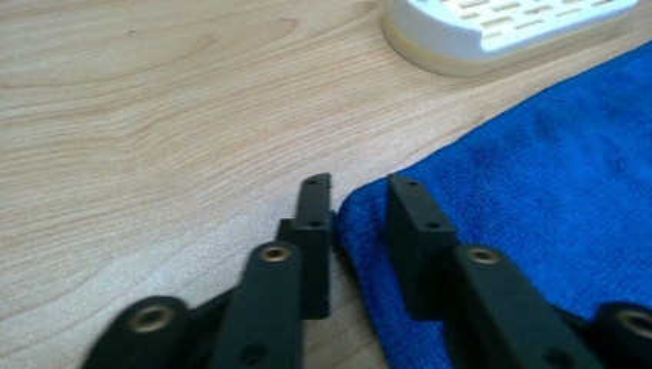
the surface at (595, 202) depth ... 11.8 centimetres
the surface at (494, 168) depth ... 11.9 centimetres
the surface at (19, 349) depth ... 8.8 centimetres
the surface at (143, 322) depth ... 5.6 centimetres
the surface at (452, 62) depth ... 15.7 centimetres
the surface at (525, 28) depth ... 15.9 centimetres
